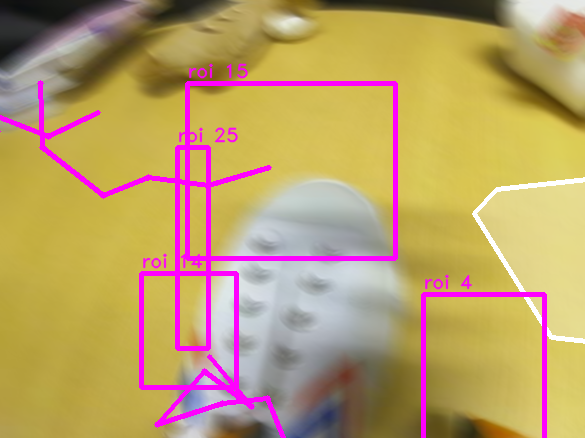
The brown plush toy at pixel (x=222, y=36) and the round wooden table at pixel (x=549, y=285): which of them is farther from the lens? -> The brown plush toy sits farther back.
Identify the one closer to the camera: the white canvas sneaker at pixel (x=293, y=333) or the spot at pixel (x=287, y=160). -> The nearer one is the white canvas sneaker at pixel (x=293, y=333).
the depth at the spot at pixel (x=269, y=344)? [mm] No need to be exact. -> It's roughly 137 millimeters from the lens.
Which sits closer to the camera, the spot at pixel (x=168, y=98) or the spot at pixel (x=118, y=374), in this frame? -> Looks like the spot at pixel (x=118, y=374).
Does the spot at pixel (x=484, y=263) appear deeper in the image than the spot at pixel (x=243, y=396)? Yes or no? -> Yes.
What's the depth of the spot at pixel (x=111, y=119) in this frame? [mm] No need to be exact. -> Approximately 386 millimeters.
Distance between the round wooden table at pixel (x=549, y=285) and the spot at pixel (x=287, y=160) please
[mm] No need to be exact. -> Just about 196 millimeters.
